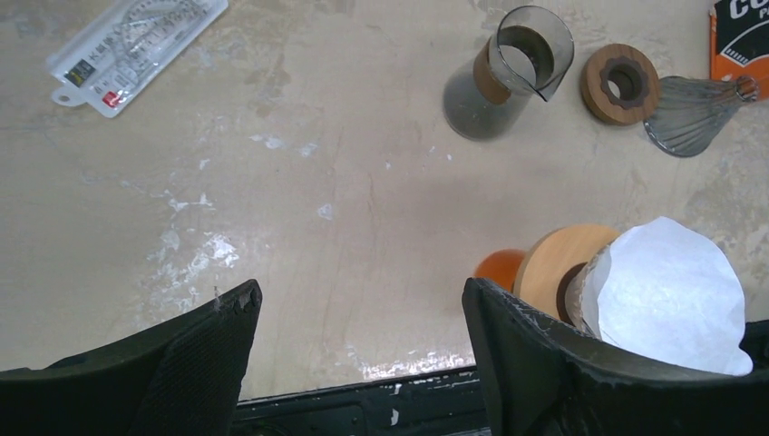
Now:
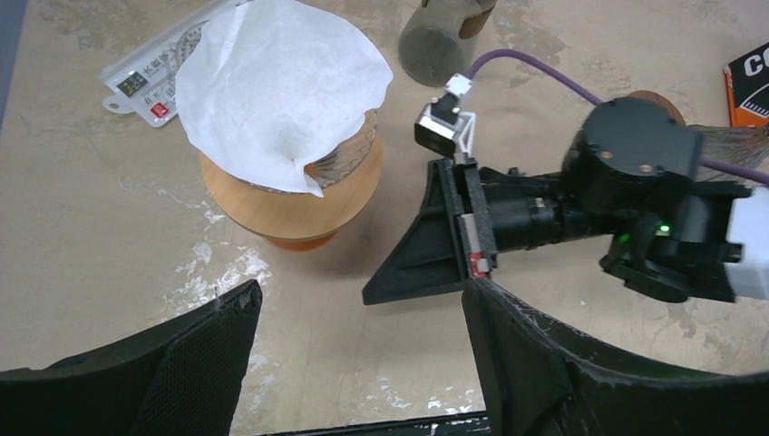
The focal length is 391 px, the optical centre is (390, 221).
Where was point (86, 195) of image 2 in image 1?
[51, 191]
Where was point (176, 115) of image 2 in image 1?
[129, 103]
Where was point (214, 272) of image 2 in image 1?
[183, 257]
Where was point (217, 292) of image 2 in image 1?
[188, 276]
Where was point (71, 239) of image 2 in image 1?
[43, 235]
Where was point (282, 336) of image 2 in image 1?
hidden
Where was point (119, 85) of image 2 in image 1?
[66, 75]
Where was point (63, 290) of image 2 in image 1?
[43, 283]
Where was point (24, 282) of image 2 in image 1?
[6, 277]
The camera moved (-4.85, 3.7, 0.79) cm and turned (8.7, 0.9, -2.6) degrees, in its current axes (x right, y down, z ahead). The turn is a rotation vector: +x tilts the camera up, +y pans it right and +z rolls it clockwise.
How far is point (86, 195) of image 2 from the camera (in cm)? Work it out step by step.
Same point in image 1: (51, 191)
Lens distortion: small
Corrected for the turn = (51, 191) rotated by (-8.7, -0.9, 2.6) degrees = (42, 235)
Parallax in x = 42 - 86 = -44 px
Pixels from centre = 42 - 390 = -348 px
Depth = (focal length * move right - pixels from centre * move ahead) / parallax = (391 * (-4.85) - (-348) * 0.79) / (-44) = (-1896.35 - (-274.92)) / (-44) = -1621.43 / (-44) = 36.9 cm
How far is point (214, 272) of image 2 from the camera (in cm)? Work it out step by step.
Same point in image 1: (183, 257)
Lens distortion: small
Corrected for the turn = (183, 257) rotated by (-8.7, -0.9, 2.6) degrees = (167, 309)
Parallax in x = 167 - 214 = -47 px
Pixels from centre = 167 - 390 = -223 px
Depth = (focal length * move right - pixels from centre * move ahead) / parallax = (391 * (-4.85) - (-223) * 0.79) / (-47) = (-1896.35 - (-176.17)) / (-47) = -1720.18 / (-47) = 36.6 cm
